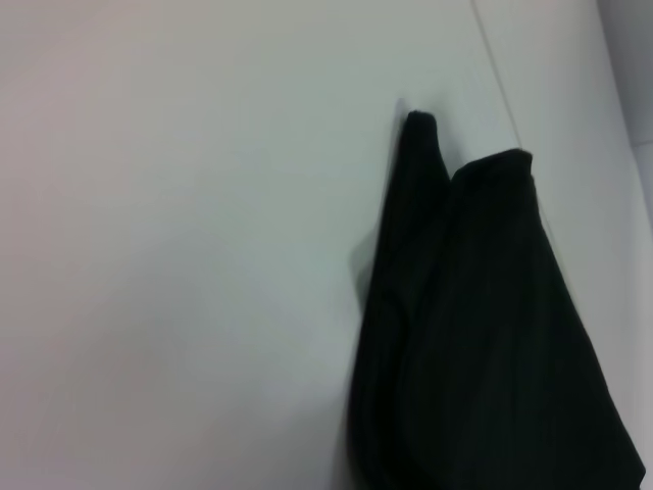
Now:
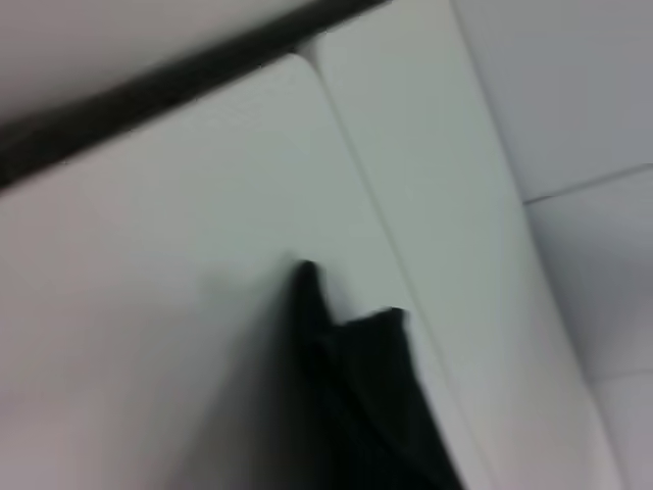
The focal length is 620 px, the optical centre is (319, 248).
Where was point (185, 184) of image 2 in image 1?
out of view
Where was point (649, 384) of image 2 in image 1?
out of view
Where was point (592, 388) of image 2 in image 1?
[631, 150]
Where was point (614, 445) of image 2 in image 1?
[647, 212]
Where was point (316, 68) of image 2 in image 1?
out of view
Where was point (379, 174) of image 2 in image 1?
out of view
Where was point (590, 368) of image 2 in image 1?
[632, 127]
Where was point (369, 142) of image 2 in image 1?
out of view
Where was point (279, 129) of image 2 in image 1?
out of view
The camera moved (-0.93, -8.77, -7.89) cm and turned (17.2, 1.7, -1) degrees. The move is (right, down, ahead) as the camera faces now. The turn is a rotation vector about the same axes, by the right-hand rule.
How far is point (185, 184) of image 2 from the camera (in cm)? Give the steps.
In image 1: out of view, so can't triangulate
Depth by eye ~ 26.4 cm
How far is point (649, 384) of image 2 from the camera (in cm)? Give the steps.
In image 1: out of view, so can't triangulate
Depth by eye ~ 107.8 cm
